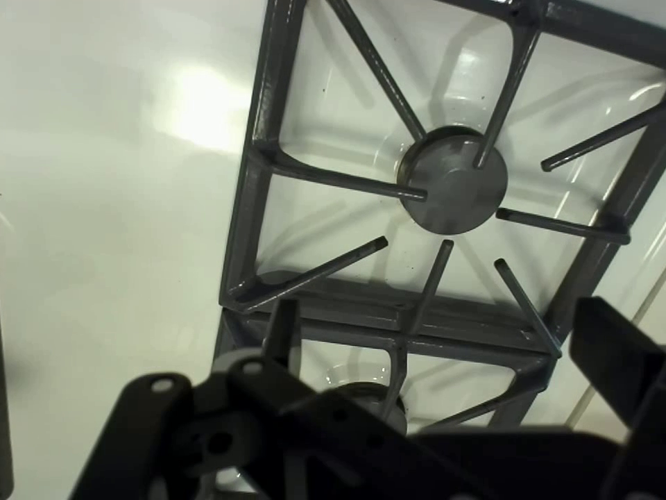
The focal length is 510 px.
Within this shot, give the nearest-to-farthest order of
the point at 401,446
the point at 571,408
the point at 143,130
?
the point at 401,446 → the point at 143,130 → the point at 571,408

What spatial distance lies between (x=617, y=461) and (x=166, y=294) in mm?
306

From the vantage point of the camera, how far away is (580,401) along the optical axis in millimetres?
417

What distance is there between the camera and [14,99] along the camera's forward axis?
0.268m

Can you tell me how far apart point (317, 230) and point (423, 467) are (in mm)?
273

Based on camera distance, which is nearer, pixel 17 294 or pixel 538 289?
pixel 17 294

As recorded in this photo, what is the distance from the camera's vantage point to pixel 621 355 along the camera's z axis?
0.131 m

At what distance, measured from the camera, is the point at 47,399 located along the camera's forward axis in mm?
379

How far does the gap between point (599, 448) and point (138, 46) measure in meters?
0.263

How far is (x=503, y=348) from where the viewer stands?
381 mm

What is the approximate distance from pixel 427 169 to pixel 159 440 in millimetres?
242

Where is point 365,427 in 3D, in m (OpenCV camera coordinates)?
(0.006, 0.031, 0.088)

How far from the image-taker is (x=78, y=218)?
307 millimetres

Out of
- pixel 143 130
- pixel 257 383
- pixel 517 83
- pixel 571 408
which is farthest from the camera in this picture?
pixel 571 408

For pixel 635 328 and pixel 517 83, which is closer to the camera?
pixel 635 328

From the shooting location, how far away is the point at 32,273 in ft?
1.063

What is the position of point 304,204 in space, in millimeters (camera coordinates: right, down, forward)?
(-19, -30, 334)

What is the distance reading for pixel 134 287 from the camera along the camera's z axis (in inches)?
13.22

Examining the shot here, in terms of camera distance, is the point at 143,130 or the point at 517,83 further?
the point at 143,130

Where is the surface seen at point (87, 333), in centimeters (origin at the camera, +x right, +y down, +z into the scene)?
(-16.9, 5.7, 35.2)

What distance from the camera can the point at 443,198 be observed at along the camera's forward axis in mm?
313

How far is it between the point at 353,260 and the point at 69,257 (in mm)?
177

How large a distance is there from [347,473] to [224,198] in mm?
246
